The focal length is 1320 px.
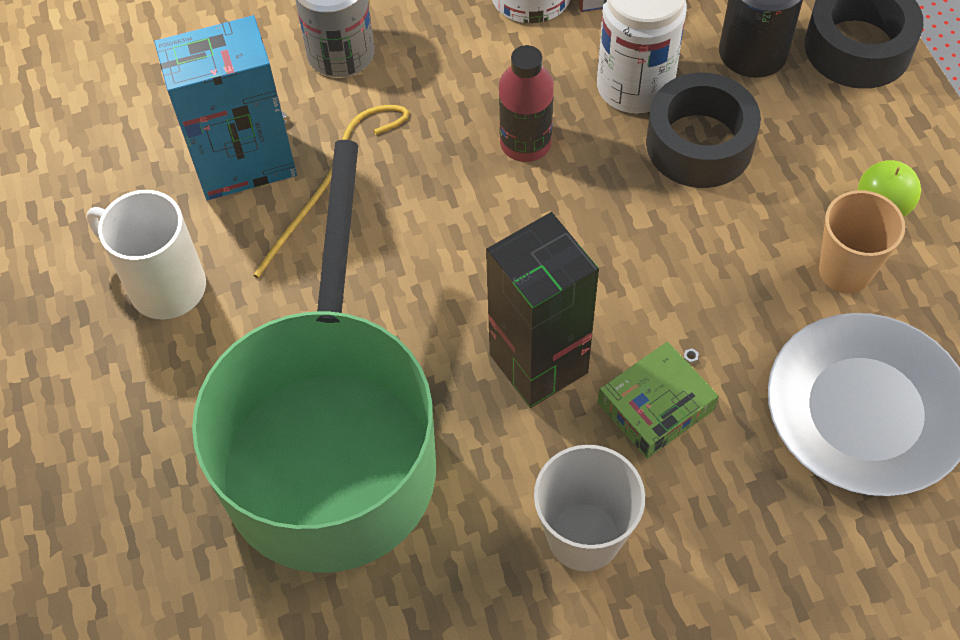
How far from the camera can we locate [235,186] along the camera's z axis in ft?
4.413

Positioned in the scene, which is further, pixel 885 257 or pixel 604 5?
pixel 604 5

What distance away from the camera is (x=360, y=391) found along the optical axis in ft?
4.049

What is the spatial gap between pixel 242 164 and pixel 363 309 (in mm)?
194

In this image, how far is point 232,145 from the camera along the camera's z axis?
4.233 ft

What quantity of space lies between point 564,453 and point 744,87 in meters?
0.471

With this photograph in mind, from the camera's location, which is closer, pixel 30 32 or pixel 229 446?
pixel 229 446

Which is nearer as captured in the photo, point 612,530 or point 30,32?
point 612,530

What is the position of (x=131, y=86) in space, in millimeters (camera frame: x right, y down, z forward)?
(-376, -252, 1427)

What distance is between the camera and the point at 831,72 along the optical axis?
140.0 cm

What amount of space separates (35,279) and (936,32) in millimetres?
1686

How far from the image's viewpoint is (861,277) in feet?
4.084

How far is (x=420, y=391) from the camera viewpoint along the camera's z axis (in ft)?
3.785

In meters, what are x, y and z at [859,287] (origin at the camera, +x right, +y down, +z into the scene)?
(0.364, -0.031, 1.269)

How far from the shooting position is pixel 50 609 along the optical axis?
1142 mm

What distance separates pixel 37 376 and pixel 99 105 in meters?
0.326

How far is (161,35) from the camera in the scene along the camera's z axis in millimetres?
1462
